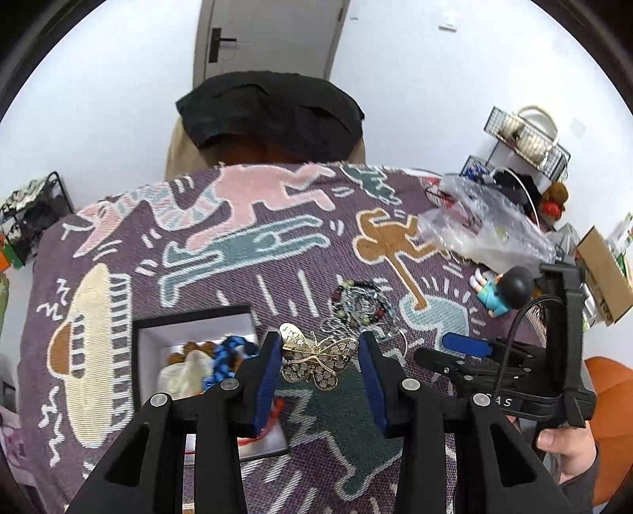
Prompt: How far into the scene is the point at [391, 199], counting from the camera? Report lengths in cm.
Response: Around 43.3 cm.

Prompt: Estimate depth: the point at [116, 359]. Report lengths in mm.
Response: Around 169 mm.

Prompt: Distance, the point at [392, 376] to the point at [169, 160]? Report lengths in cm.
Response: Around 60.9 cm.

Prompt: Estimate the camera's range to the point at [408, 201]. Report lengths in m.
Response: Around 0.446 m.

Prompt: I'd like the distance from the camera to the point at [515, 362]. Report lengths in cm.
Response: Around 16.4 cm.

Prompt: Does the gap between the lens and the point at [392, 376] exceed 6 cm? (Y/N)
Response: Y.

